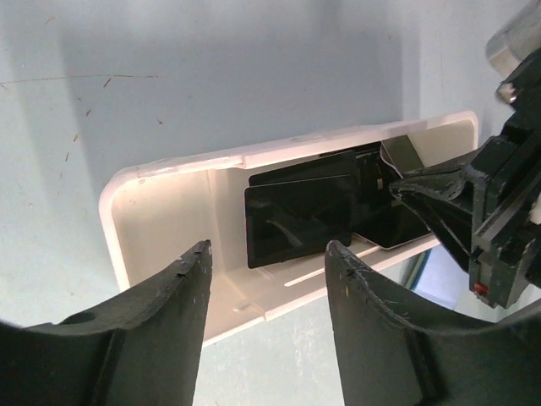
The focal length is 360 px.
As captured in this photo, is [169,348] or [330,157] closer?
[169,348]

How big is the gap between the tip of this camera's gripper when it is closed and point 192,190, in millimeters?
102

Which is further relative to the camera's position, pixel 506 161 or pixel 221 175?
pixel 221 175

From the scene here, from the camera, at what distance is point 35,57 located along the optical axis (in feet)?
0.59

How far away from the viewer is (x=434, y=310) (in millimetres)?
78

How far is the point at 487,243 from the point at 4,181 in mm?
226

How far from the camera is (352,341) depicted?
98mm

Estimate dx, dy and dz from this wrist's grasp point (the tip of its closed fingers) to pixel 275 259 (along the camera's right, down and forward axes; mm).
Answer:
(5, 18, 92)

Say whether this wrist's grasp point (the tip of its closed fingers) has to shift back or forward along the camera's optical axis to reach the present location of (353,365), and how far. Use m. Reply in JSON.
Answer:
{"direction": "back", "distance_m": 0.052}

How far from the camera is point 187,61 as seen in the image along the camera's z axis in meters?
0.22

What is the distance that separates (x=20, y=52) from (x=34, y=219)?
0.08 metres

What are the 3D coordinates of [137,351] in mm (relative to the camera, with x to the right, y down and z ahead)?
(-25, 27, 67)

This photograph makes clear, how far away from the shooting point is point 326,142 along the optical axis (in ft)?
0.67

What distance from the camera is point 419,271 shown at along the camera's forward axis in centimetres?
36.3

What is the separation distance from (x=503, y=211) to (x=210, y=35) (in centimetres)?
18.5

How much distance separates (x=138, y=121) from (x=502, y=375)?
0.21m

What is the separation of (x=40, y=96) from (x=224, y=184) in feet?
0.37

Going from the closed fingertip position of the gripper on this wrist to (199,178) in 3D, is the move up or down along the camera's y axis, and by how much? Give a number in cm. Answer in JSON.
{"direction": "up", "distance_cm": 3.5}

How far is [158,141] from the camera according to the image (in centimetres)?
21.8

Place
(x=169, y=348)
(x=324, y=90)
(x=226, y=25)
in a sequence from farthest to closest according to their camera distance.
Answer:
(x=324, y=90), (x=226, y=25), (x=169, y=348)

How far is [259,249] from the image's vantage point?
0.23 m

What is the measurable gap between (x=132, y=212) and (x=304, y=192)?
0.11 m

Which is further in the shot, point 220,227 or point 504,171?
point 220,227

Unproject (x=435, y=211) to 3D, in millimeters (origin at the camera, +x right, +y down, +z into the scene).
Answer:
(101, 5, 221)

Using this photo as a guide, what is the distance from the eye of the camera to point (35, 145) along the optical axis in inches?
7.36

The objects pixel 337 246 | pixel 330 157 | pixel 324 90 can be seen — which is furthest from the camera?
pixel 324 90

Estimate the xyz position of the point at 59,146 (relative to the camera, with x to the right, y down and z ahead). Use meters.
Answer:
(-0.112, -0.030, 0.193)
